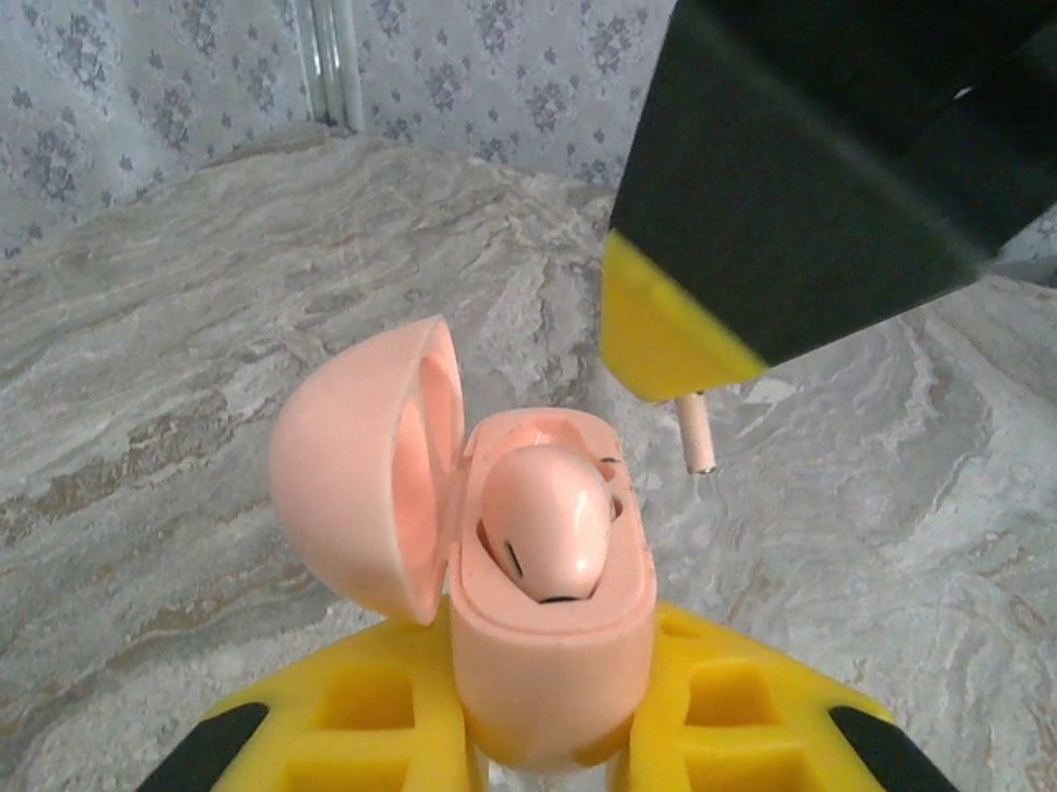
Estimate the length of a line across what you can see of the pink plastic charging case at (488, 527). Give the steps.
Physical size ≈ 4.5 cm
Opposite edges: (330, 361), (644, 691)
Apparent size = √((644 - 330)² + (691 - 361)²) = 456 px
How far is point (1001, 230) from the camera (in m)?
0.089
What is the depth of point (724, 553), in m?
0.293
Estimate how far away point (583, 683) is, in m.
0.056
